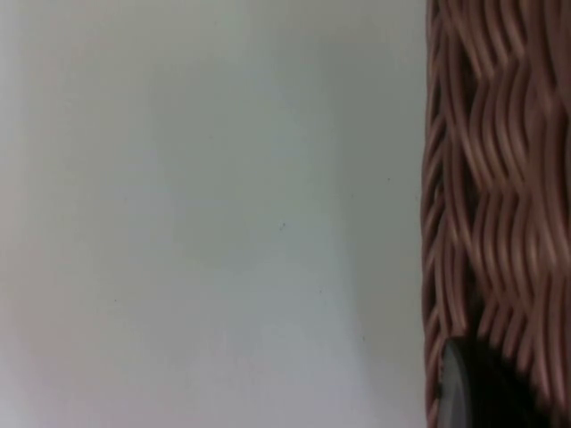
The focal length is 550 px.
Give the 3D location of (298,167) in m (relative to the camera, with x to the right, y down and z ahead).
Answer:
(0.004, -0.027, 0.261)

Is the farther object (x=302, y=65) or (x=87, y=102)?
(x=302, y=65)

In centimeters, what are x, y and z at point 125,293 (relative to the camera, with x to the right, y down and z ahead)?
(-6.8, 2.9, 22.7)

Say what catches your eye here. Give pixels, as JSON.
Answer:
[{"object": "wicker wall", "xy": [495, 177]}]

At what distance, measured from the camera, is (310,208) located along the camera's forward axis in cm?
26.3

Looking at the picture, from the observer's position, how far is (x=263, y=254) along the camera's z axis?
252 mm

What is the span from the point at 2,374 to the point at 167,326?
6.3 cm

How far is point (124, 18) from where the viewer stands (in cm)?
23.3

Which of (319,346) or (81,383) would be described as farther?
(319,346)

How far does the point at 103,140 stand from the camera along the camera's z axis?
0.227 metres

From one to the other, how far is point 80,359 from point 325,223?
4.84 inches

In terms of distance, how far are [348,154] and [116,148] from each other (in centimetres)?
11.0

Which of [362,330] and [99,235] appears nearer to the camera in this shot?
[99,235]

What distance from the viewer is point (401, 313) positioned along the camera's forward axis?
27.9cm

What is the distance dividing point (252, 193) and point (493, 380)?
0.503 feet

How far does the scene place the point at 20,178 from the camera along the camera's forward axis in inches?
8.42

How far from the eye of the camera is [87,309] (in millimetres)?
221

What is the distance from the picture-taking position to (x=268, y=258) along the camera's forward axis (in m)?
0.252
